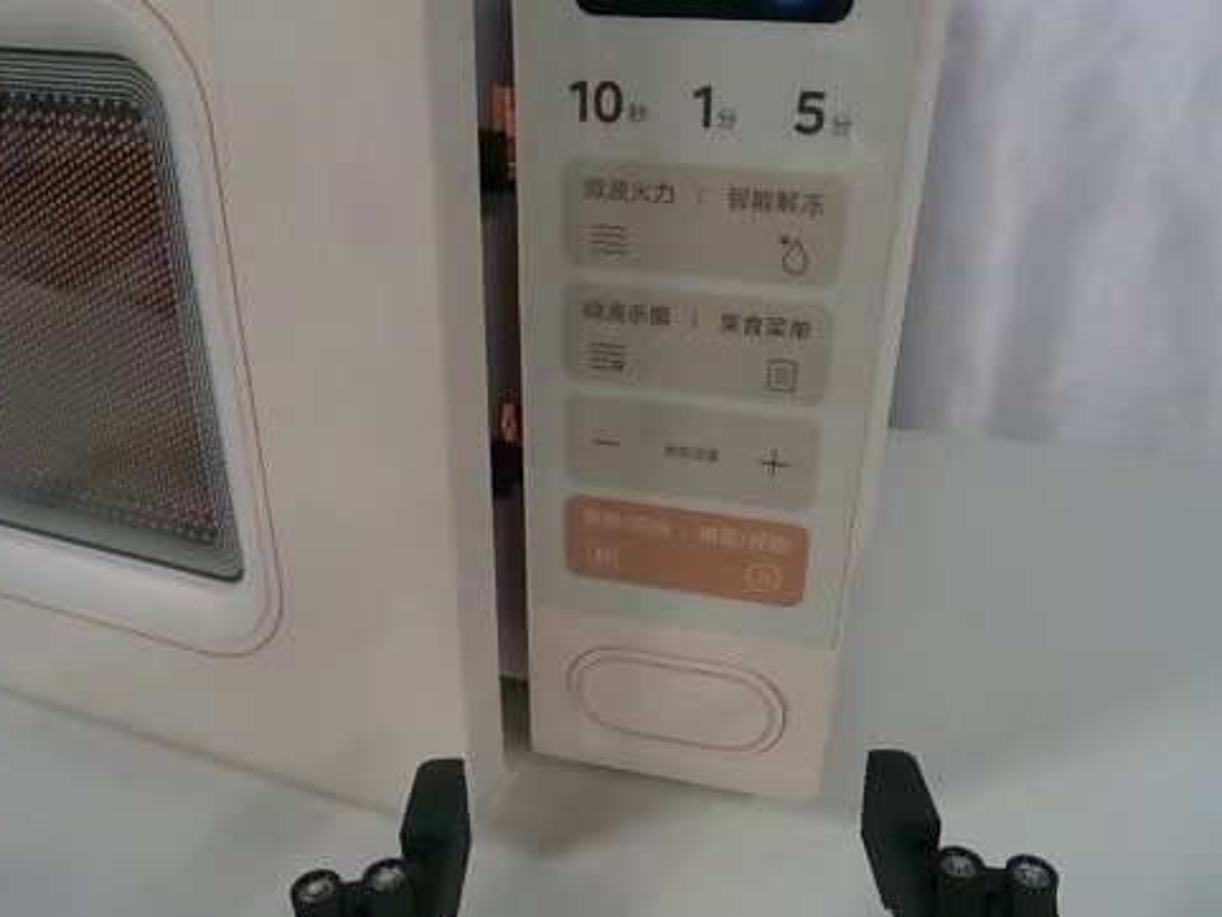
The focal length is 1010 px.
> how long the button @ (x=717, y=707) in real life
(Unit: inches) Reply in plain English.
The longest measurement of the button @ (x=717, y=707) is around 2.2 in.
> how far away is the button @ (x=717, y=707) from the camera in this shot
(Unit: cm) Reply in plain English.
The button @ (x=717, y=707) appears at a camera distance of 25.9 cm.
